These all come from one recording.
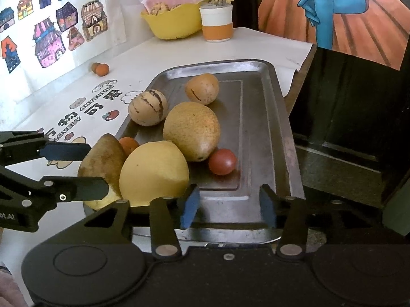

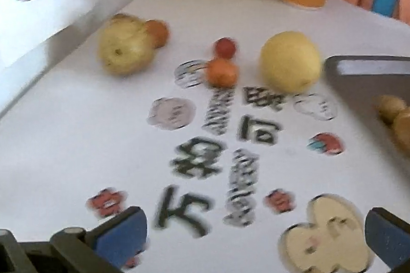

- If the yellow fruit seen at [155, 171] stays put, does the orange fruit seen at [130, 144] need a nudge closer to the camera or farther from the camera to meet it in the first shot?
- Closer
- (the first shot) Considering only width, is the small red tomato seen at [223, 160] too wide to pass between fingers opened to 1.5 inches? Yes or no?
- No
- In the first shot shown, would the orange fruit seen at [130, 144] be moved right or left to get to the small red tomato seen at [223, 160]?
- Right
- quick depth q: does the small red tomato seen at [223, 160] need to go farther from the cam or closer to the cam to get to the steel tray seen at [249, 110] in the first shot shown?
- Farther
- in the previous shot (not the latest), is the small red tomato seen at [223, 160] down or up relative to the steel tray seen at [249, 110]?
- Down
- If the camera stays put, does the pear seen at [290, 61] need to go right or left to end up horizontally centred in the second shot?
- Left
